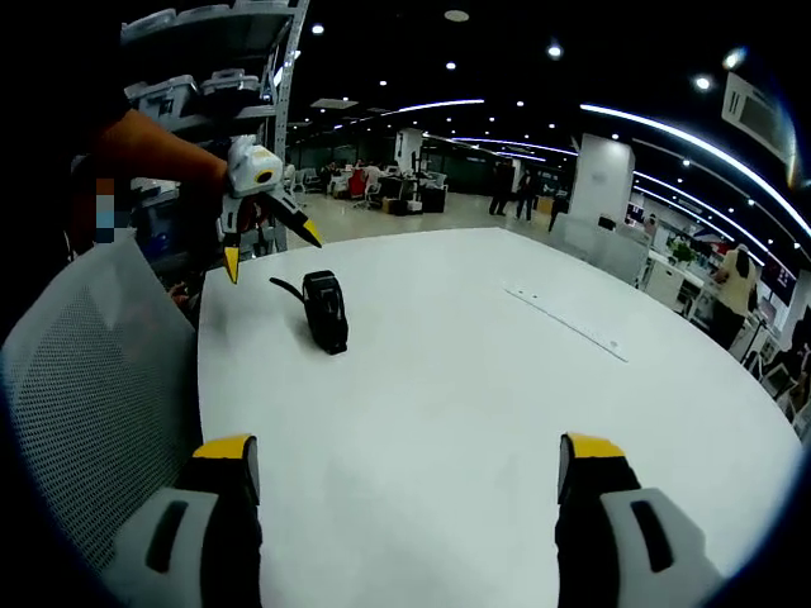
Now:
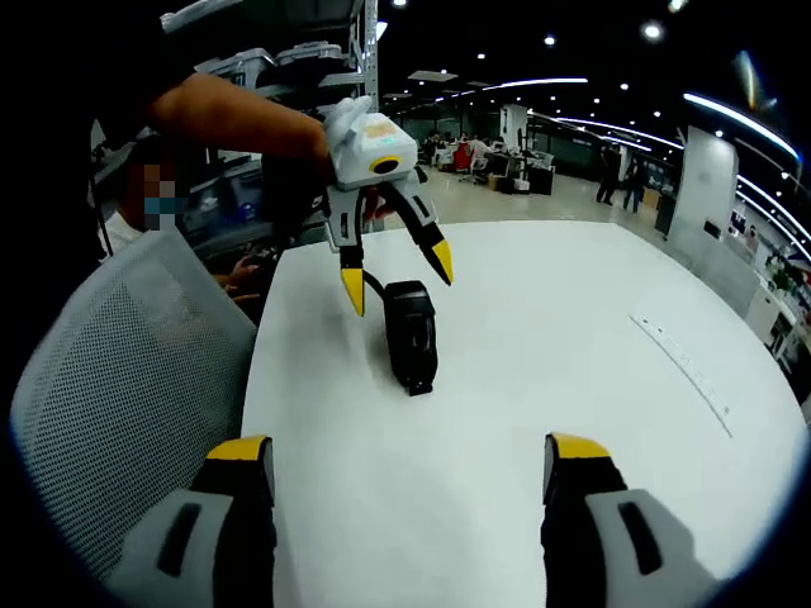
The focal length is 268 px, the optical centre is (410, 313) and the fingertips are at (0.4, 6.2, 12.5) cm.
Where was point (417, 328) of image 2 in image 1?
[330, 298]
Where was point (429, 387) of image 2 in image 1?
[344, 347]
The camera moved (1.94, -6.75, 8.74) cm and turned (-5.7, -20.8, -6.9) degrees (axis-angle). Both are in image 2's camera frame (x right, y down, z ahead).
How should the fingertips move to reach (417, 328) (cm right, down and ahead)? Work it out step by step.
Same point in image 1: (330, 298)
Lens distortion: small
Without the rotation = (330, 298) rotated by (5.7, 20.8, 6.9) degrees = (433, 268)
Shift in y = 268 - 328 = -60 px
Pixels from centre = 268 - 313 = -45 px
Depth = (focal length * move down - pixels from centre * move ahead) / shift = (268 * (-6.75) - (-45) * 8.74) / (-60) = (-1809 - (-393.3)) / (-60) = -1415.7 / (-60) = 23.6 cm
Right of the camera = (x - centre x) * depth / focal length = (417 - 410) * 23.6 / 268 = 0.6 cm
Down from the camera = (y - centre y) * depth / focal length = (328 - 313) * 23.6 / 268 = 1.3 cm
Offset = (right, down, depth) - fingertips = (0.6, 1.3, 23.6) - (0.4, 6.2, 12.5) = (0.2, -4.9, 11.1) cm
Would the fingertips close on that exact spot? no
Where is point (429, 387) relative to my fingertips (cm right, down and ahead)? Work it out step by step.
Same point in image 1: (344, 347)
Lens distortion: small
Without the rotation = (344, 347) rotated by (5.7, 20.8, 6.9) degrees = (441, 317)
Shift in y = 317 - 387 = -70 px
Pixels from centre = 317 - 313 = 4 px
Depth = (focal length * move down - pixels from centre * move ahead) / shift = (268 * (-6.75) - 4 * 8.74) / (-70) = (-1809 - 34.96) / (-70) = -1843.96 / (-70) = 26.3 cm
Right of the camera ~ 1.9 cm
Down from the camera ~ 7.5 cm
Offset = (right, down, depth) - fingertips = (1.9, 7.5, 26.3) - (0.4, 6.2, 12.5) = (1.5, 1.3, 13.8) cm
Would the fingertips close on that exact spot? no
